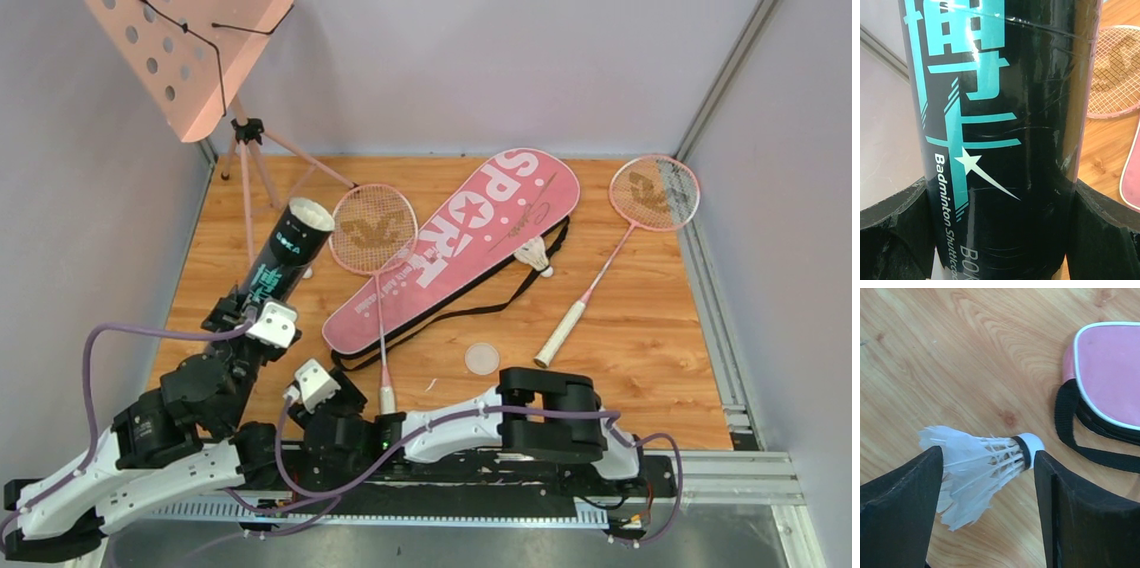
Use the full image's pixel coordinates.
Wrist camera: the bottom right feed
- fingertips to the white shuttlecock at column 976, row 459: 1.0 centimeters
